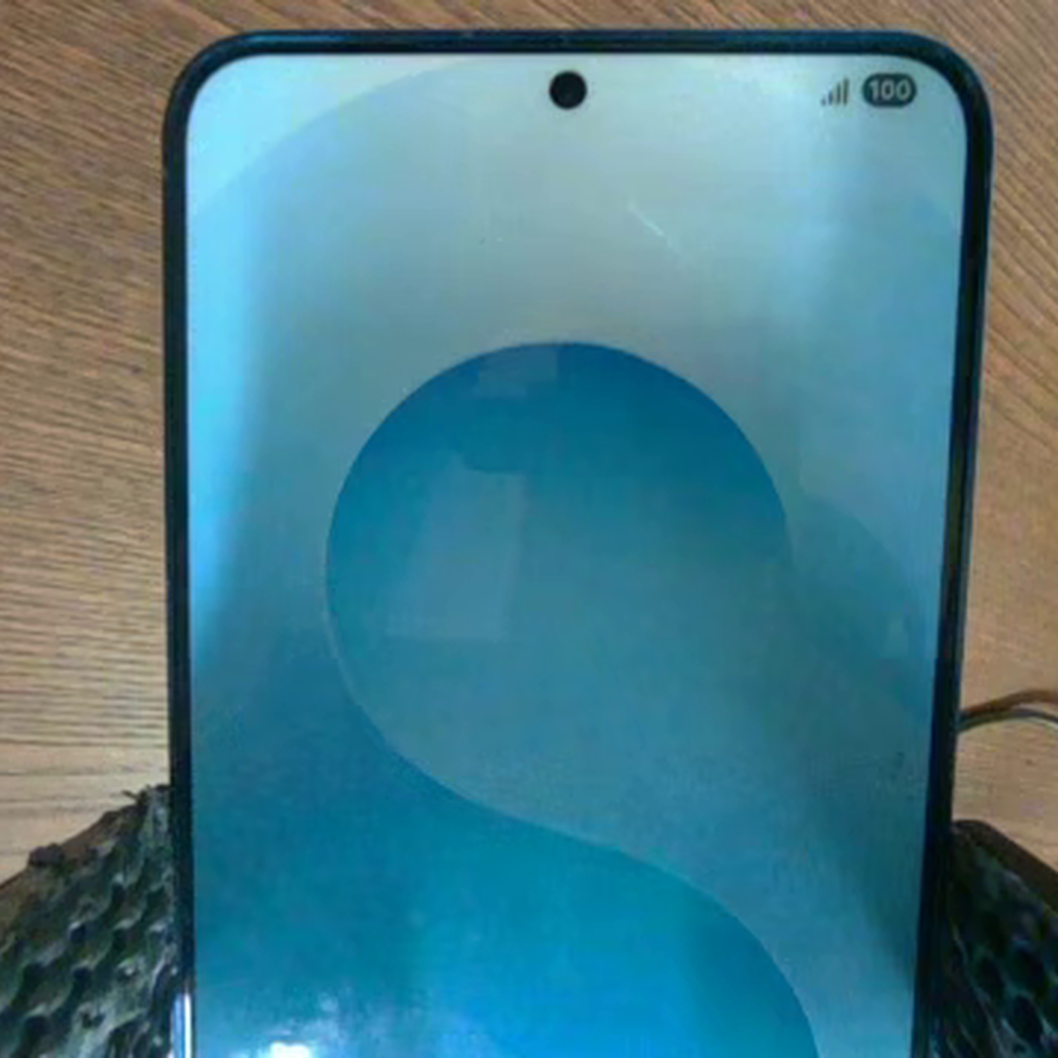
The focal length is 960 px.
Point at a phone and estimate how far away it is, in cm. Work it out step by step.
Location: (577, 263)
Opposite edges: (168, 545), (965, 545)
Apparent size = 965 − 168 = 797 px
Real size ≈ 7.8 cm
Distance from the camera = focal length × real size / apparent size = 960 × 7.8 / 797 = 9.4 cm
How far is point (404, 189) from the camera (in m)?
0.091
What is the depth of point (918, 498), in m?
0.091
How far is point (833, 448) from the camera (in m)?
0.091
